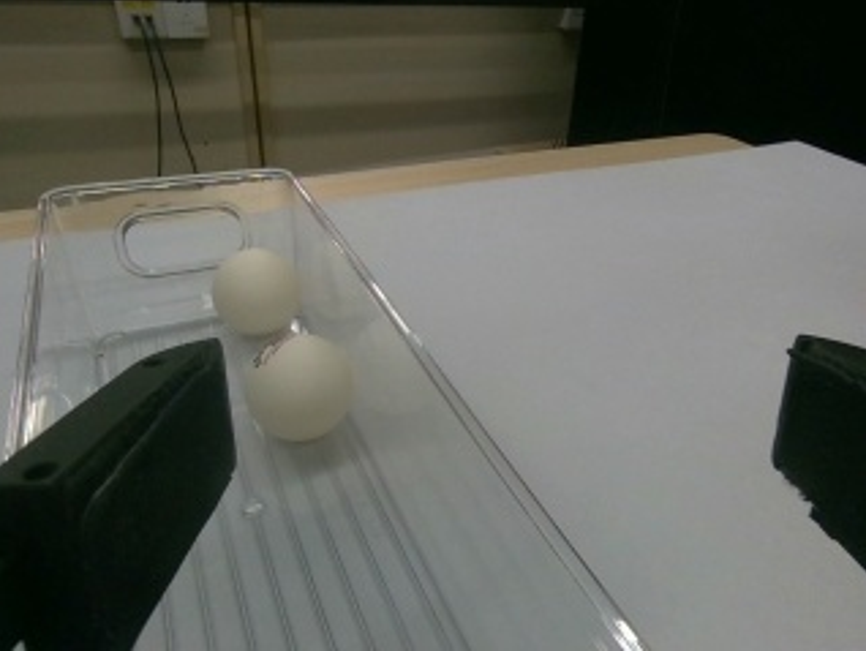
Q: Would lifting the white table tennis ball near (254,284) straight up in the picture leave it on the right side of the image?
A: no
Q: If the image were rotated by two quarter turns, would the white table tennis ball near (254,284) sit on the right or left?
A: right
